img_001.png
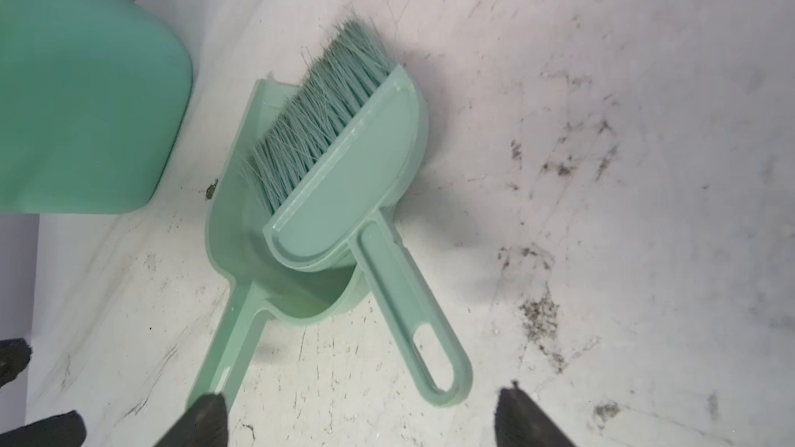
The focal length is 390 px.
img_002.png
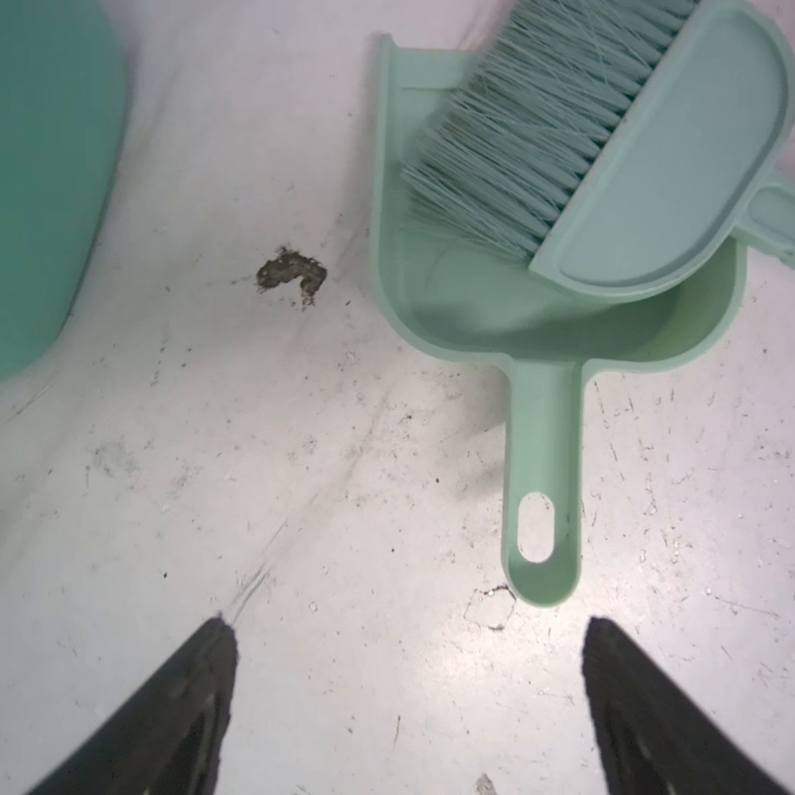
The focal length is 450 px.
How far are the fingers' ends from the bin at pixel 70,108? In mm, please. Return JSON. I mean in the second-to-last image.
{"estimate_mm": 316}
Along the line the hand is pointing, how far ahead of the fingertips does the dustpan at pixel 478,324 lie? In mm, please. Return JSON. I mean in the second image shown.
{"estimate_mm": 129}
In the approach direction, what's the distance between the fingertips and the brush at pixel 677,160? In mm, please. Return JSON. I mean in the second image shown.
{"estimate_mm": 124}
